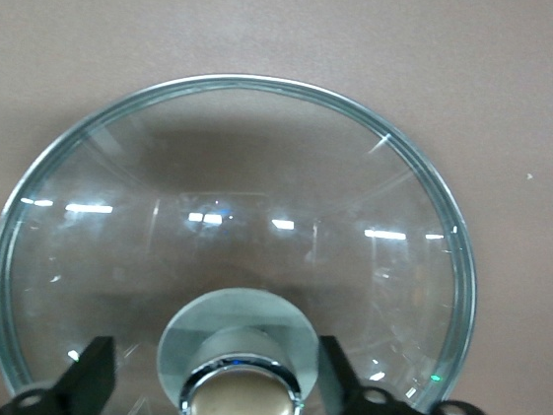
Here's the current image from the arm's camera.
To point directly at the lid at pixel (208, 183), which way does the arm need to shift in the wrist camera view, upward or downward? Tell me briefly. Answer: Should be up.
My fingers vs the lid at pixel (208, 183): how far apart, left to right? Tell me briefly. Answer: About 5 millimetres left, I think.
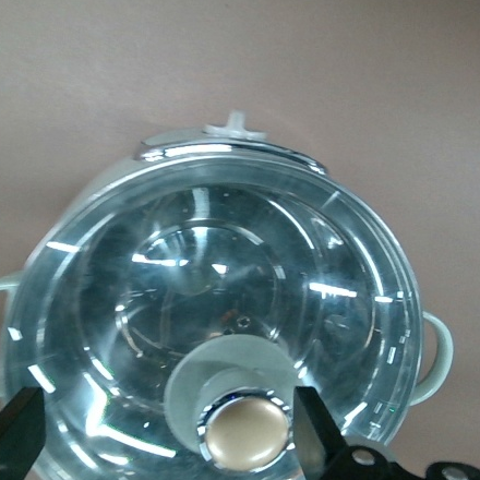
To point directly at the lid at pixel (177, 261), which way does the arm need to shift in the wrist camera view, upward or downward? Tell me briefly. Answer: Should be up.
